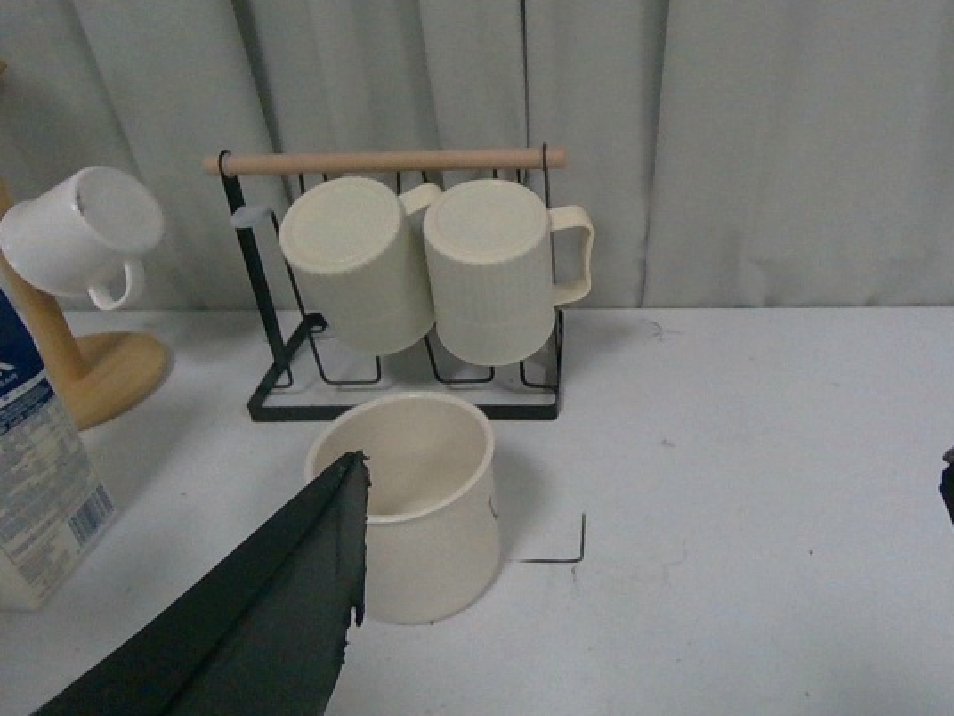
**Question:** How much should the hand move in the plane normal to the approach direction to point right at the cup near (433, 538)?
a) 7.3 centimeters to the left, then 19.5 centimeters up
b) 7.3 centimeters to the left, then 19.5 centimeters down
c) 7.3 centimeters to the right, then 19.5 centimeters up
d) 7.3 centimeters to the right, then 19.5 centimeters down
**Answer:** b

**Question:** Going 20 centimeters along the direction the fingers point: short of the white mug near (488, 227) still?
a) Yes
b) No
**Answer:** a

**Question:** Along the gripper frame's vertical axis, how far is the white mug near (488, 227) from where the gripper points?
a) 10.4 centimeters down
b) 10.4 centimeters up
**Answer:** a

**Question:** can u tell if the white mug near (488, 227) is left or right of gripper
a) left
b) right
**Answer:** a

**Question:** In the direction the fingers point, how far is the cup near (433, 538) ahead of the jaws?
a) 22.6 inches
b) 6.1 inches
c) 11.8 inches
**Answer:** b

